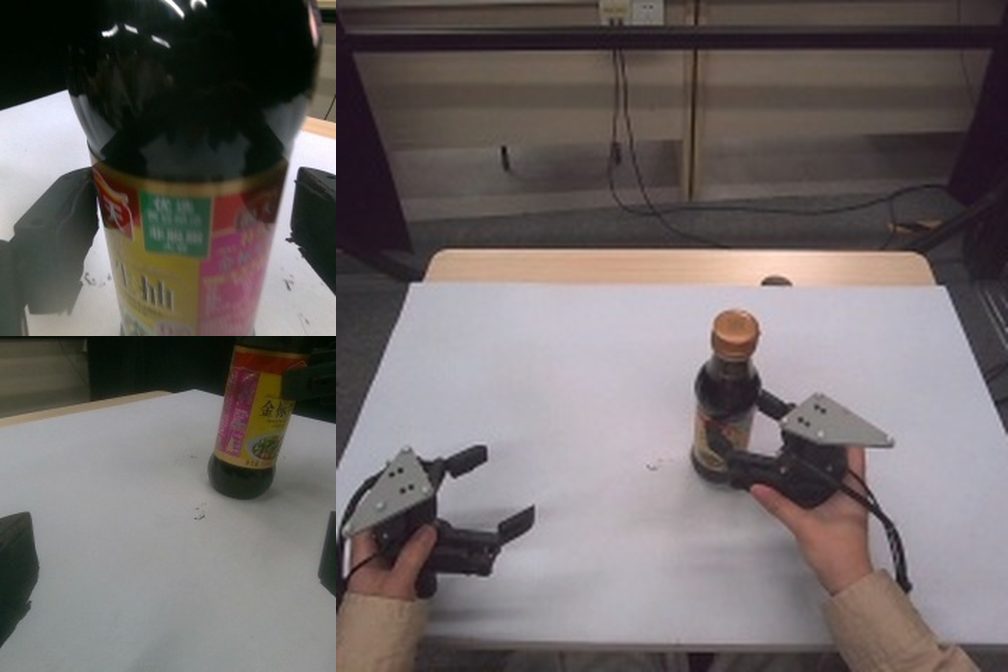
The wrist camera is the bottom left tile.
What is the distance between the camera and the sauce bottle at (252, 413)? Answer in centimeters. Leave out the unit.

26.3

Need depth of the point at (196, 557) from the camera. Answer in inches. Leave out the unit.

8.9

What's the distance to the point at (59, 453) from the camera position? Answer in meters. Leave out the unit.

0.346

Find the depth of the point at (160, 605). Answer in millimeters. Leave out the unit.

185

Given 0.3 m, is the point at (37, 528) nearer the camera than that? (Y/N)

Y

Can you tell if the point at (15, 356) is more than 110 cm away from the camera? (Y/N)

Y

